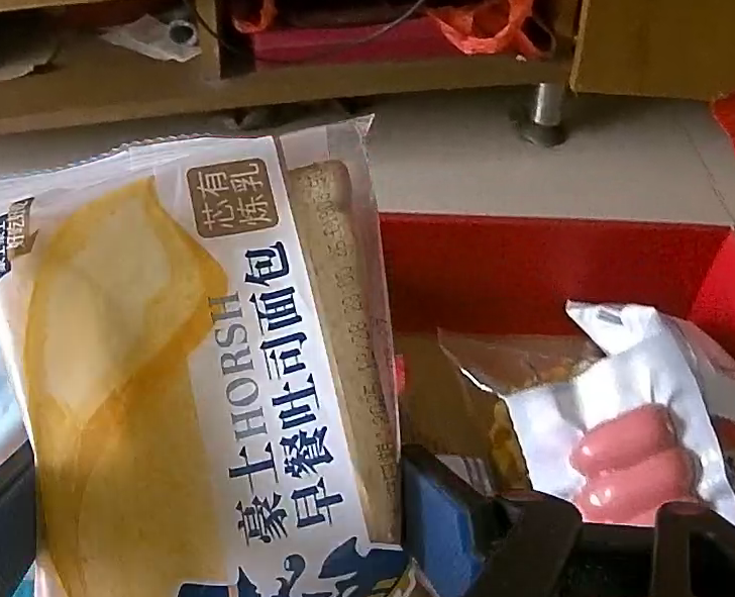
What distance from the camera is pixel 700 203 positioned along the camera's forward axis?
0.890 m

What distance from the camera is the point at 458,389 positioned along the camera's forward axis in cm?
33.7

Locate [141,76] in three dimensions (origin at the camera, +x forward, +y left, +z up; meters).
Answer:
(0.825, 0.257, 0.260)

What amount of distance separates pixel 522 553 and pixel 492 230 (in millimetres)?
258

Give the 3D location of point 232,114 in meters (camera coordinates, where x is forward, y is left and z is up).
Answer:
(0.929, 0.167, 0.234)

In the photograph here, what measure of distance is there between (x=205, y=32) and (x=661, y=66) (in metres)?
0.506

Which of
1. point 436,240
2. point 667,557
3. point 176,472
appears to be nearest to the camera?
point 667,557

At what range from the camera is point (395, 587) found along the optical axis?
13.1 centimetres

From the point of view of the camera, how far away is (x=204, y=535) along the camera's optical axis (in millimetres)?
127

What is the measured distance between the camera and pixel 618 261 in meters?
0.350

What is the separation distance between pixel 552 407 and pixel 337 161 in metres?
0.139

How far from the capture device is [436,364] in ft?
1.161

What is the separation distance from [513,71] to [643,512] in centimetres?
68.2

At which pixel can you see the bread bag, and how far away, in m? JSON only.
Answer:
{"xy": [194, 411], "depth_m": 0.134}

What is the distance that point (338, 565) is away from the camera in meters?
0.130

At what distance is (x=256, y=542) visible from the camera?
128 mm

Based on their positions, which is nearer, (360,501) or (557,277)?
(360,501)

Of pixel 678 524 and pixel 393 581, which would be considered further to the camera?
pixel 393 581
